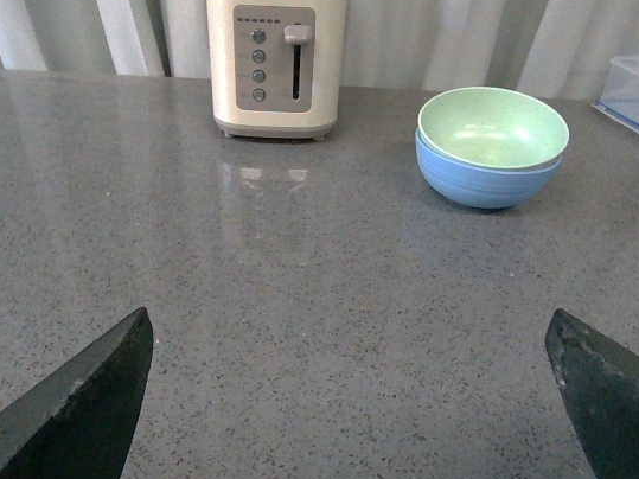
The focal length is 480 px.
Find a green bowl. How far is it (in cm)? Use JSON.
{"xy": [489, 127], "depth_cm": 49.4}
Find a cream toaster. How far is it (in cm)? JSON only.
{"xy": [275, 11], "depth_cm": 47.8}
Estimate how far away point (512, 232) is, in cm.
42.2
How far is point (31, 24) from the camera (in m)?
0.761
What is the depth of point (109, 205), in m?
0.438
